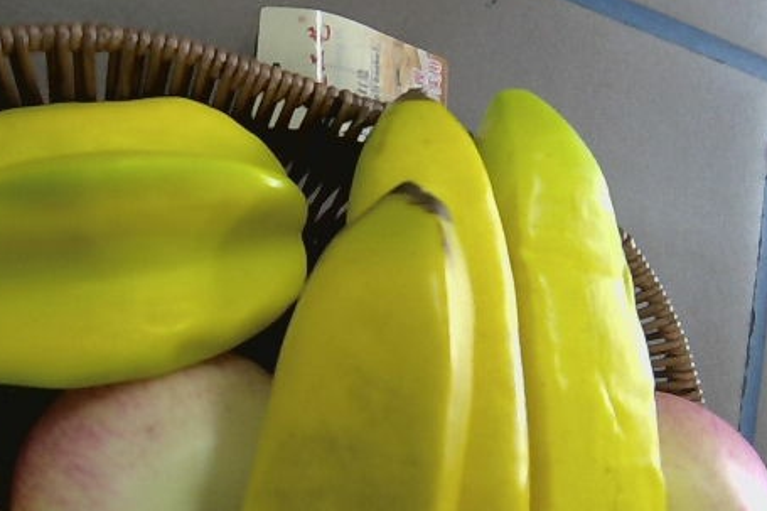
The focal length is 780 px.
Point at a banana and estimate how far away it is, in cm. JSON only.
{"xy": [378, 405], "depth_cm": 13.3}
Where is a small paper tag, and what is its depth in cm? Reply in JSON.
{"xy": [317, 44], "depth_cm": 25.0}
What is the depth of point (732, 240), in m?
0.33
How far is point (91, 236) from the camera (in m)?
0.16
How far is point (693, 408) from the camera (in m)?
0.22
